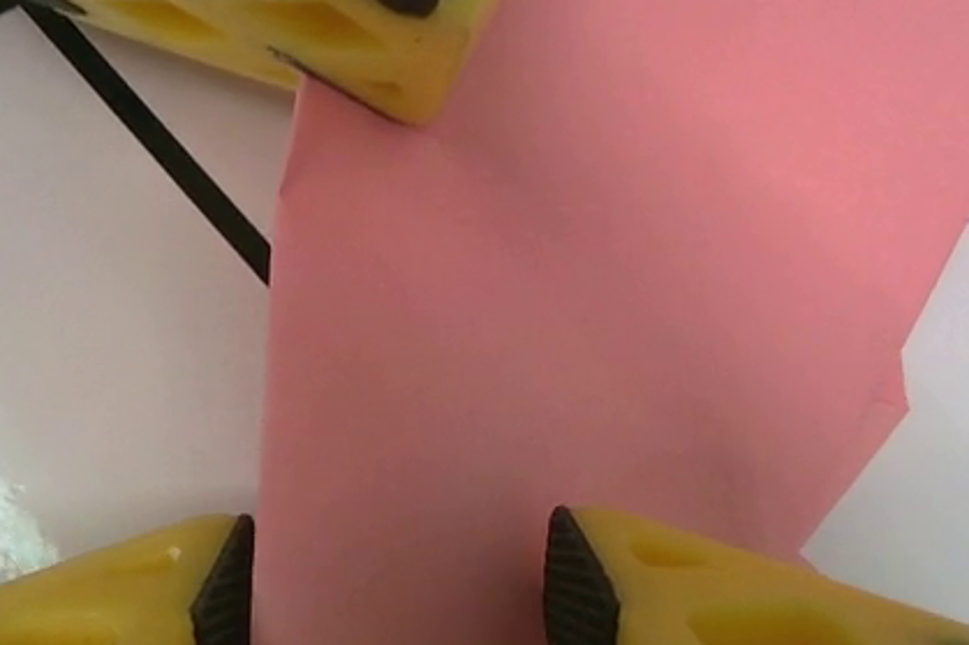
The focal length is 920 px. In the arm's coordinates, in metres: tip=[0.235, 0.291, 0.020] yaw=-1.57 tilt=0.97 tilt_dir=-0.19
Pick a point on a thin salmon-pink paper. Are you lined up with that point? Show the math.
Thin salmon-pink paper: at (634, 283)
Spot straight below the gripper: (380, 574)
Offset right in the image ~ 0.036 m
Offset up in the image ~ 0.038 m
Image right, in the arm's axes = (cos(yaw), sin(yaw)) = (cos(-1.57), sin(-1.57)) = (0.001, -1.000)
Image up, in the arm's axes = (-sin(yaw), cos(yaw)) = (1.000, 0.001)
Move = offset right * image right + offset up * image up = 0.036 * (0.001, -1.000) + 0.038 * (1.000, 0.001) = (0.038, -0.036) m
Target = tip + move = (0.235, 0.291) + (0.038, -0.036) = (0.273, 0.255) m
Distance to move = sqrt(0.038**2 + (-0.036)**2) = 0.052 m
Lined up (within 0.02 m)? 0.052 >= 0.02, so no
